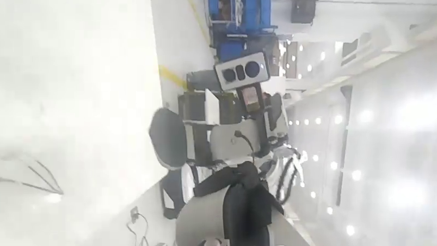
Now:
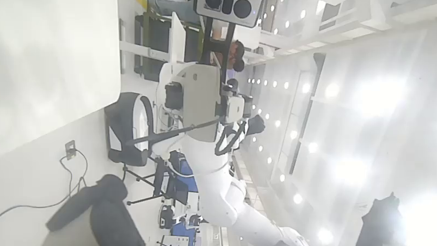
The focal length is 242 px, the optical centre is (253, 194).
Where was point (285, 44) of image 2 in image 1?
[310, 85]
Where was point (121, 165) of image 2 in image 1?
[174, 221]
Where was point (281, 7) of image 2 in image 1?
[301, 56]
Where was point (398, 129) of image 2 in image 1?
out of view
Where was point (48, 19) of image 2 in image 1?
[116, 134]
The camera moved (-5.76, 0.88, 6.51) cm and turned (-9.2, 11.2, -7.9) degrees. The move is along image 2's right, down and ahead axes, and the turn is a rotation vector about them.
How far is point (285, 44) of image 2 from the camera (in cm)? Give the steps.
Same point in image 1: (310, 85)
Lens distortion: small
With the camera's turn undone = (310, 85) rotated by (9.2, -11.2, 7.9) degrees = (282, 45)
Shift in x = 282 − 285 = -3 px, too small to triangulate
Depth by eye ≈ 645.3 cm
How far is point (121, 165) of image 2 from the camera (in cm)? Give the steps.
Same point in image 1: (174, 221)
Lens distortion: small
With the camera's turn undone = (174, 221) rotated by (9.2, -11.2, 7.9) degrees = (117, 167)
Shift in x = 117 − 121 = -4 px, too small to triangulate
Depth by eye ≈ 271.9 cm
